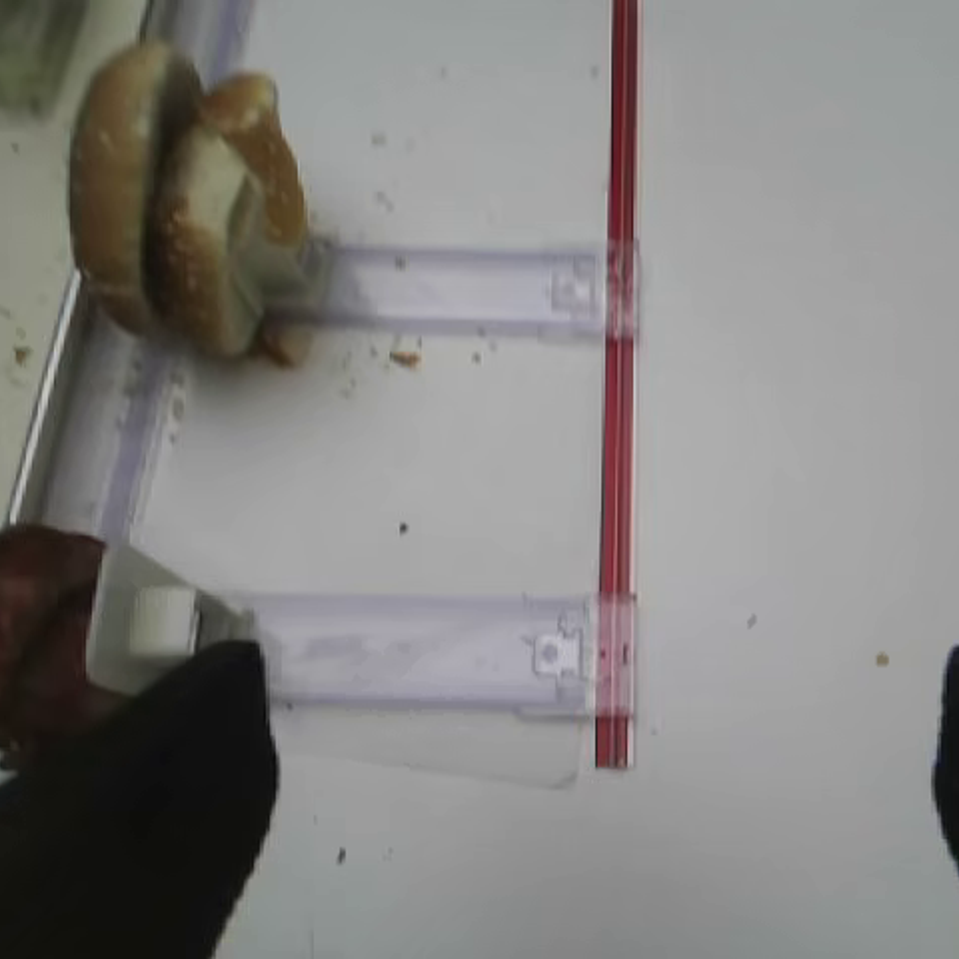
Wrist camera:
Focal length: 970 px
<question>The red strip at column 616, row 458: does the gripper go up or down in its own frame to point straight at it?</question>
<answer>down</answer>
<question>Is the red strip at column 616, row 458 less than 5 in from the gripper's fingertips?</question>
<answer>nope</answer>
